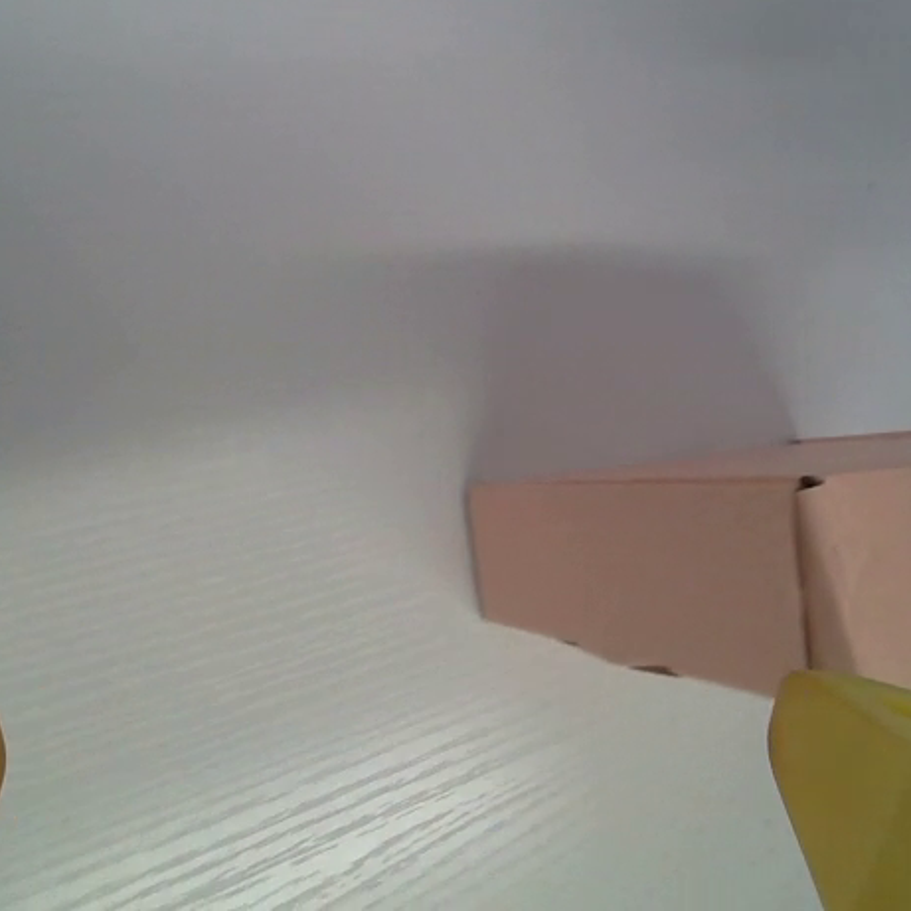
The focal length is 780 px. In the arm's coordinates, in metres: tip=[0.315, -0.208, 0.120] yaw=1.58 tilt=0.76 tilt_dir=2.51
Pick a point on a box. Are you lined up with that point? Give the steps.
Box: pixel (718, 566)
Where the gripper would land if lowered straight down: (154, 633)
Error right in the image ≈ 0.086 m
Error up in the image ≈ 0.017 m
Image right, in the arm's axes = (cos(yaw), sin(yaw)) = (cos(1.58), sin(1.58)) = (-0.009, 1.000)
Image up, in the arm's axes = (-sin(yaw), cos(yaw)) = (-1.000, -0.009)
Move = error right × image right + error up × image up = 0.086 × (-0.009, 1.000) + 0.017 × (-1.000, -0.009) = (-0.018, 0.086) m
Goal = tip + move = (0.315, -0.208) + (-0.018, 0.086) = (0.297, -0.122) m
Distance to move = √((-0.018)² + 0.086²) = 0.088 m
Lined up (within 0.02 m)? 0.088 ≥ 0.02, so no
